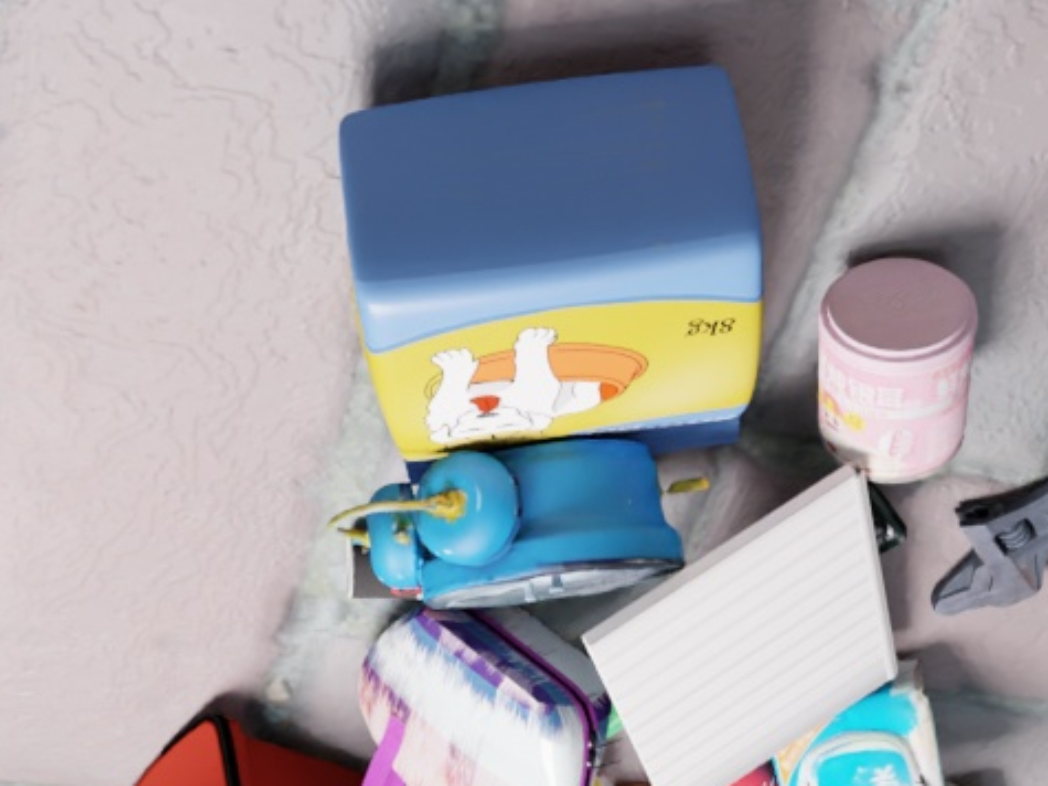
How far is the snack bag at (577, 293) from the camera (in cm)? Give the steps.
Edges: (350, 269), (762, 269)
Real span: about 17.0 cm
Apparent span = 762 - 350 = 412 px
Focal length: about 2020 px
Depth = focal length * real span / apparent span = 2020 * 17.0 / 412 = 83.3 cm
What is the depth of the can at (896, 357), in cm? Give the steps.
Edges: (896, 257), (896, 485)
Real span: about 10.0 cm
Apparent span = 485 - 257 = 228 px
Depth = focal length * real span / apparent span = 2020 * 10.0 / 228 = 88.6 cm
